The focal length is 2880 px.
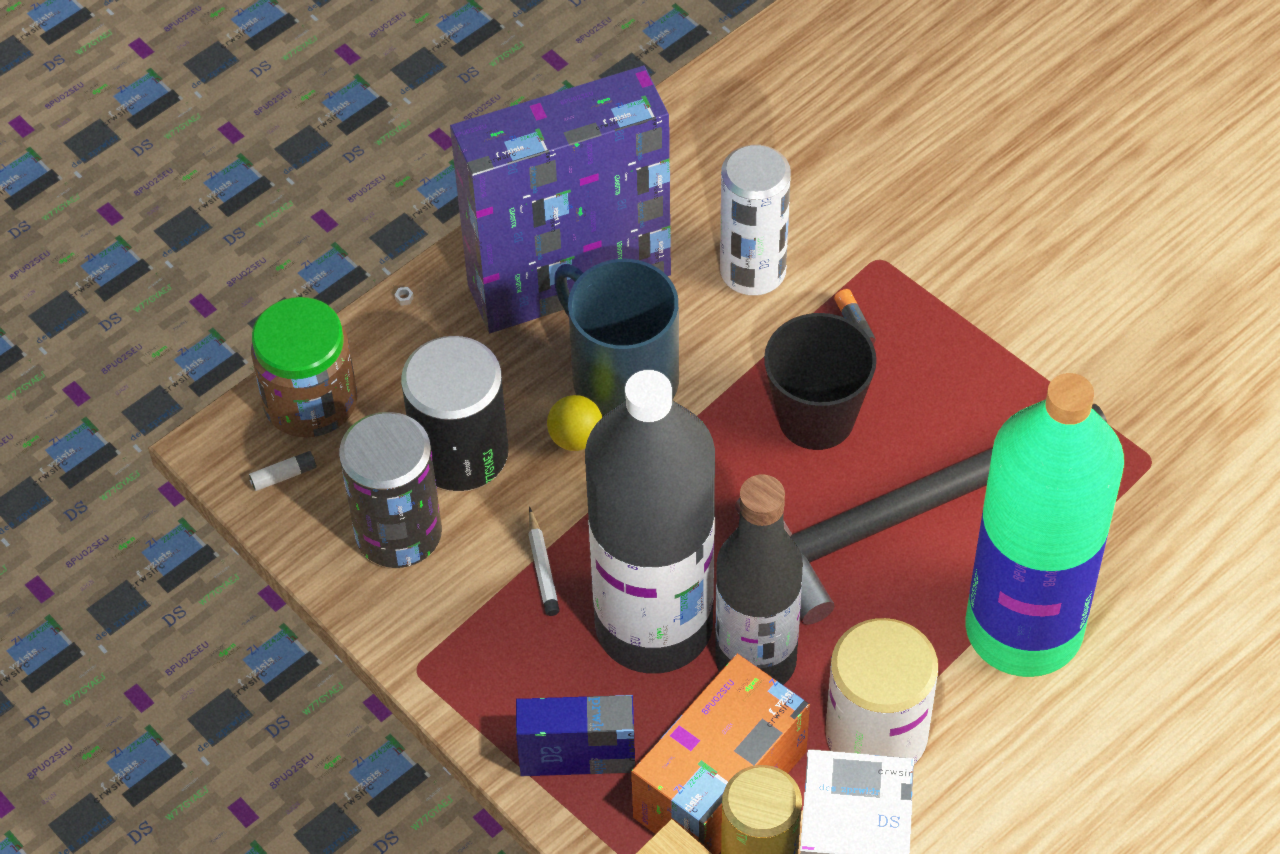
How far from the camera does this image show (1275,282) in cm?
230.0

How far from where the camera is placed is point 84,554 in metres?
3.112

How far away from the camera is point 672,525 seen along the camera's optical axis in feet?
6.380

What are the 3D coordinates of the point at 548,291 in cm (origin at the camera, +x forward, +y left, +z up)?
(226.7, 7.2, 10.7)

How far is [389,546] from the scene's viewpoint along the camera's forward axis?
2138 mm

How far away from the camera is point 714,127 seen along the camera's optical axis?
2.395 m

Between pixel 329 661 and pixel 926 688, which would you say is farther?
pixel 329 661

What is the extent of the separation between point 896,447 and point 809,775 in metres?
0.445

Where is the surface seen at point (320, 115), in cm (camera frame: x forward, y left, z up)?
(343.7, 38.1, 37.1)

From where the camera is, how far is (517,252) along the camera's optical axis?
2210mm

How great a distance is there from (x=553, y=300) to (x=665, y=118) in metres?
0.207

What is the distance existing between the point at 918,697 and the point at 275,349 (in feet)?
1.824

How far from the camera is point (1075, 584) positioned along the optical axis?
6.581 feet

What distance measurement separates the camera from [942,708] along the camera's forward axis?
2098 mm

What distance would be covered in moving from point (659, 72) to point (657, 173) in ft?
4.234

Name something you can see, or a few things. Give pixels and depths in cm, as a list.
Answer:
- nut (402,292): 230.4 cm
- ball (572,421): 219.1 cm

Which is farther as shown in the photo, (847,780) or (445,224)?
(445,224)

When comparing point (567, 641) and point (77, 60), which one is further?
point (77, 60)
